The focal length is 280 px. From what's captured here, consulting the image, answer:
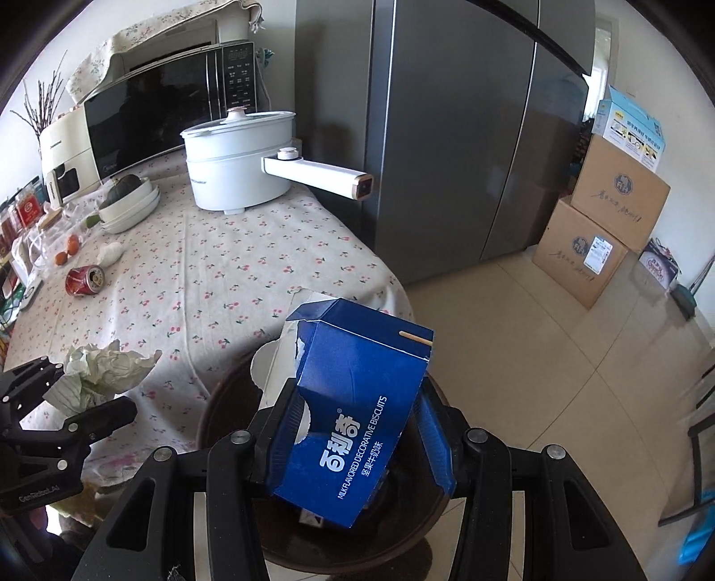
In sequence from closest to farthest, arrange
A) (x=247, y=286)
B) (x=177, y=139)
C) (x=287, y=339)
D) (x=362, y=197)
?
(x=287, y=339)
(x=247, y=286)
(x=362, y=197)
(x=177, y=139)

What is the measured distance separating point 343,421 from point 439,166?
551 millimetres

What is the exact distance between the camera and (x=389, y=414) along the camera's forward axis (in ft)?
0.333

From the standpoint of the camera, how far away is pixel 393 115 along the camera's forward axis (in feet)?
1.235

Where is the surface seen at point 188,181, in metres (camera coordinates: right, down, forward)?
(-0.455, -0.354, 0.567)

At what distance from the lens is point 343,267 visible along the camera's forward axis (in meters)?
0.352

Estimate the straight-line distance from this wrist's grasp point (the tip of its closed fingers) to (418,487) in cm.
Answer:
21.6

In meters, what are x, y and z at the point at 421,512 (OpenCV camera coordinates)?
(0.058, 0.187, 0.205)

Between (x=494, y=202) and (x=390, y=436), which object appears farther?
(x=494, y=202)

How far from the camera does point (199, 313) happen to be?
28.4cm

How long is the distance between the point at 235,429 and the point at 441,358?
490mm

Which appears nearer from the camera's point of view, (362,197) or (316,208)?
(362,197)

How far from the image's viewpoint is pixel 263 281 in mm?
327

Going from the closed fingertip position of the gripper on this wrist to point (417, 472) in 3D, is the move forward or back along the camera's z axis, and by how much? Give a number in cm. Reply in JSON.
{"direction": "forward", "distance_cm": 16.5}

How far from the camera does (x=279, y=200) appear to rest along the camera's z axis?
499 millimetres

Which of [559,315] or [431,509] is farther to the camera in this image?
[559,315]

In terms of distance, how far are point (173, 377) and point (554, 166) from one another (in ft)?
3.716

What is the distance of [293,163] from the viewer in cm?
37.9

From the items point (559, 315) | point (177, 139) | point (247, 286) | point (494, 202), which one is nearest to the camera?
point (247, 286)

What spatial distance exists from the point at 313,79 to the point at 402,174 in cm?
43.8

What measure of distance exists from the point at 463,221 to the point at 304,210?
418 mm

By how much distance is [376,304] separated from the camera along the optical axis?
34.6 centimetres

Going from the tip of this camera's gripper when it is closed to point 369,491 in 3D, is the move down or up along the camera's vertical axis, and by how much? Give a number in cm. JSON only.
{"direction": "down", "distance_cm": 4.0}

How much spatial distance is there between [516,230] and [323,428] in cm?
97.3

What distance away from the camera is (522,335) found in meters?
0.690

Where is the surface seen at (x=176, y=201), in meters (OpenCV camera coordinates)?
(-0.440, -0.273, 0.516)

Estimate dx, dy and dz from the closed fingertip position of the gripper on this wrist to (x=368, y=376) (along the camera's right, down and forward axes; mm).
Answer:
(2, -13, -26)
